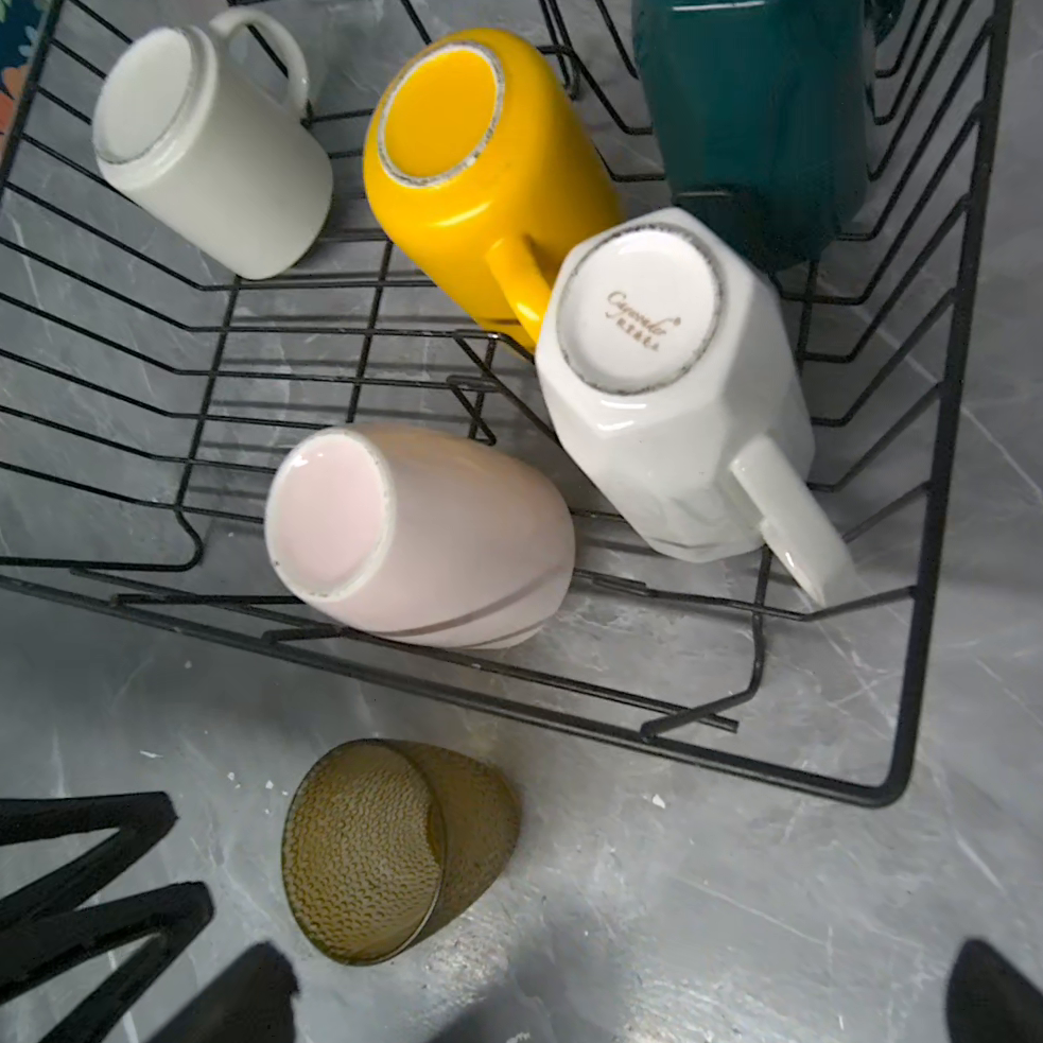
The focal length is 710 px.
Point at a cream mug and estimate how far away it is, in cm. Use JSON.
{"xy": [419, 532], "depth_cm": 22.8}
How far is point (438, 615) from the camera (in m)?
0.251
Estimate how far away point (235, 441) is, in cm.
43.1
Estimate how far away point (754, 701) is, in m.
0.298
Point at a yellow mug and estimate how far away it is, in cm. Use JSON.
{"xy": [490, 191], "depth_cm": 23.8}
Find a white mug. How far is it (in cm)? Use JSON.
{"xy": [221, 160], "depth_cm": 34.4}
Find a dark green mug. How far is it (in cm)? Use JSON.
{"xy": [751, 28], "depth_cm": 20.5}
